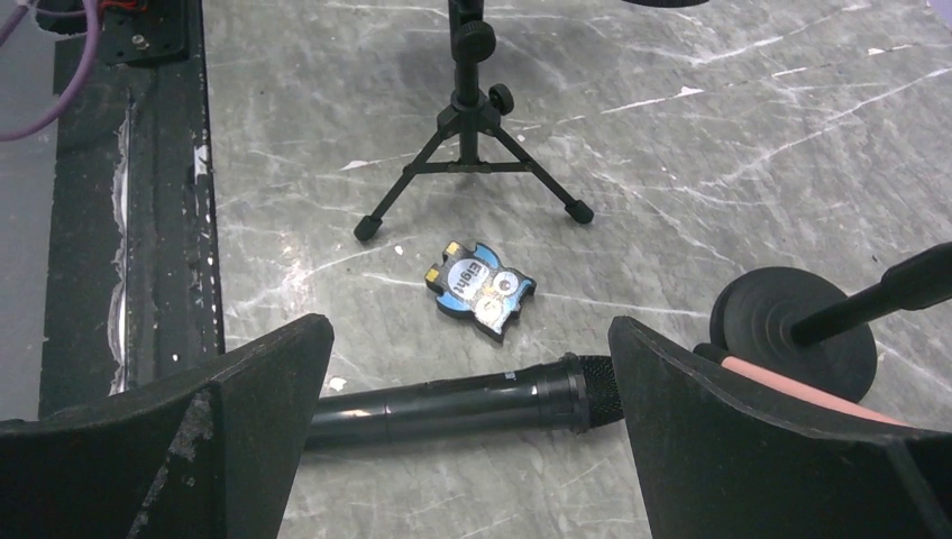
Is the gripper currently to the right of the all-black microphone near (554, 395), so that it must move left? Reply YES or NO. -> NO.
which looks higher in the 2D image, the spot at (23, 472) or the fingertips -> The fingertips.
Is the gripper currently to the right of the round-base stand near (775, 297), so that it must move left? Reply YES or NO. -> NO.
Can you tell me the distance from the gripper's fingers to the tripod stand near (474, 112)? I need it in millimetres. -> 209 mm.
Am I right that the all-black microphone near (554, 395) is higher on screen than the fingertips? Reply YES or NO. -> NO.
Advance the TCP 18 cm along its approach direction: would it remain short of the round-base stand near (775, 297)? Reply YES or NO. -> NO.
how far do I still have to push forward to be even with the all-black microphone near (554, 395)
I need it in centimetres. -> 4.8 cm.
